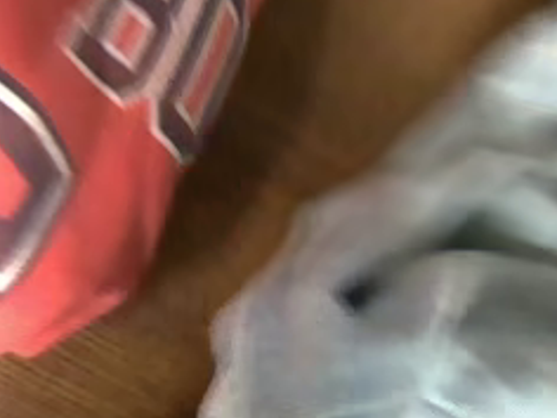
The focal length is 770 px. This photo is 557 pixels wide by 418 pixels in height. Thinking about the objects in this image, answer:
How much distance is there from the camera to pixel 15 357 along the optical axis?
0.20 m

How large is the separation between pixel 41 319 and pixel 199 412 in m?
0.07

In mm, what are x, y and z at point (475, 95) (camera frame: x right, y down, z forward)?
(61, -35, 234)

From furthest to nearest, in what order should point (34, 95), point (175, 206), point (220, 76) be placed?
point (175, 206)
point (220, 76)
point (34, 95)

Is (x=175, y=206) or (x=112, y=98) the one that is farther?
(x=175, y=206)

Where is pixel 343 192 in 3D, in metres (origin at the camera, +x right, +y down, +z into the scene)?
(0.019, -0.005, 0.225)

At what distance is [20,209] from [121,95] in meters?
0.03

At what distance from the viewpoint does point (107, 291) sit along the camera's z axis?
17.1cm

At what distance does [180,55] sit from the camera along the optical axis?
16.8 centimetres

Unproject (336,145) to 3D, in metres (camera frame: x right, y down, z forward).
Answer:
(0.017, -0.018, 0.224)

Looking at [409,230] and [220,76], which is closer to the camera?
[220,76]

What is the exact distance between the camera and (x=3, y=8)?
14.5cm

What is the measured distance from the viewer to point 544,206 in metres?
0.24

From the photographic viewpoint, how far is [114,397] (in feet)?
0.69

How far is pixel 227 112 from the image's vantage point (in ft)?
0.70

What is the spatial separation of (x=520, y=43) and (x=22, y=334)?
0.17 meters

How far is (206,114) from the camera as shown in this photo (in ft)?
0.57

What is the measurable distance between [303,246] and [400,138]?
4.4 centimetres

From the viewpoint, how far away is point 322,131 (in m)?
0.22

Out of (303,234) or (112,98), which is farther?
(303,234)

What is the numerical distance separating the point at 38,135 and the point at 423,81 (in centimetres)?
12.3

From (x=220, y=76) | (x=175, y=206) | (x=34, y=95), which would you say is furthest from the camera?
(x=175, y=206)

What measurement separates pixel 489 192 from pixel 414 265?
3.4 cm
